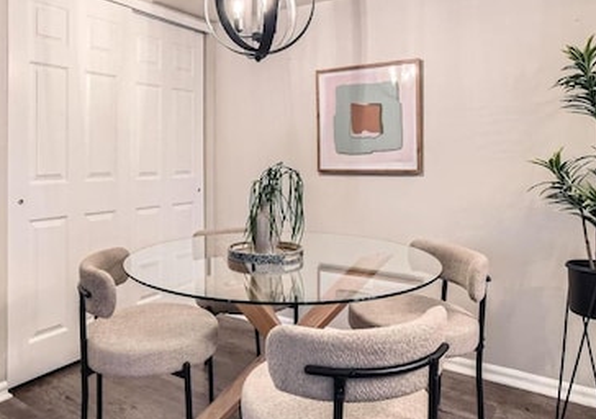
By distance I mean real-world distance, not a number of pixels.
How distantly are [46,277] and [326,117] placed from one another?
1.87m

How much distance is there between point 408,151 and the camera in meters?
2.93

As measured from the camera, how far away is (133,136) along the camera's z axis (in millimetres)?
3007

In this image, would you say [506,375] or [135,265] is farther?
[506,375]

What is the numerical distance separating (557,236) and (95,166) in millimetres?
2441

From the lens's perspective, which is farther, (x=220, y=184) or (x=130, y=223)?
(x=220, y=184)

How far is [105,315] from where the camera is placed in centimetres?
172

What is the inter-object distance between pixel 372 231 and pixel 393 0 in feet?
4.46

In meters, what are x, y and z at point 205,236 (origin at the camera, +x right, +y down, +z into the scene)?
(-0.51, 0.14, 2.69)

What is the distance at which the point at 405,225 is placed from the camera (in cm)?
300

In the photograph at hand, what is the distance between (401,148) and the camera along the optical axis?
2952mm

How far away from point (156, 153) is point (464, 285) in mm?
2011

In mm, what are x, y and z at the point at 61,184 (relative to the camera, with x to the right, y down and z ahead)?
(-1271, -137, 2564)

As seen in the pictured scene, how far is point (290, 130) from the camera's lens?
3306mm

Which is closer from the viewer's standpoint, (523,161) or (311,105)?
(523,161)

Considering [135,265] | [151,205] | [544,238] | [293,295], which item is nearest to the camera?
[293,295]

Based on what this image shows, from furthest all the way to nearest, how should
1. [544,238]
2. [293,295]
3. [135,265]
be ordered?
[544,238], [135,265], [293,295]

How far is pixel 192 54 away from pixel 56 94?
3.91 ft

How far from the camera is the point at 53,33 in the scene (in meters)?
2.44

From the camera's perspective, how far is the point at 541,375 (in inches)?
107

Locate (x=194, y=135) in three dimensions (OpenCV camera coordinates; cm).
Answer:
(-75, -54, 350)

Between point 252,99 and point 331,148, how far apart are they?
70cm

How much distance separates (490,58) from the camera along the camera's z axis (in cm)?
268
